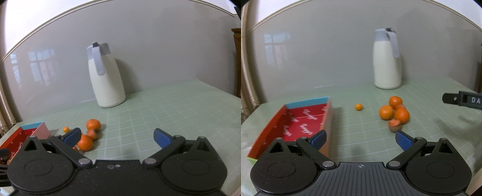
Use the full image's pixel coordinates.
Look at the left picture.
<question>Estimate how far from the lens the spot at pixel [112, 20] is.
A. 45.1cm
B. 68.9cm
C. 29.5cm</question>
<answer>A. 45.1cm</answer>
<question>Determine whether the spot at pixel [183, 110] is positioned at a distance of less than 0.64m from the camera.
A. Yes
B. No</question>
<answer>A. Yes</answer>
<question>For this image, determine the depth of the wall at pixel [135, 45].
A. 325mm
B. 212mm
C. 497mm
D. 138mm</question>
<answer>C. 497mm</answer>
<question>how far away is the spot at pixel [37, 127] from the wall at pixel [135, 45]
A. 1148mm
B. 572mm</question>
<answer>B. 572mm</answer>
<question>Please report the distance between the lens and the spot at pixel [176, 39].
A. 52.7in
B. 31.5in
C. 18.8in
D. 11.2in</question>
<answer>C. 18.8in</answer>
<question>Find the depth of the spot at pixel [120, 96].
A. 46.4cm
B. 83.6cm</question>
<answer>A. 46.4cm</answer>
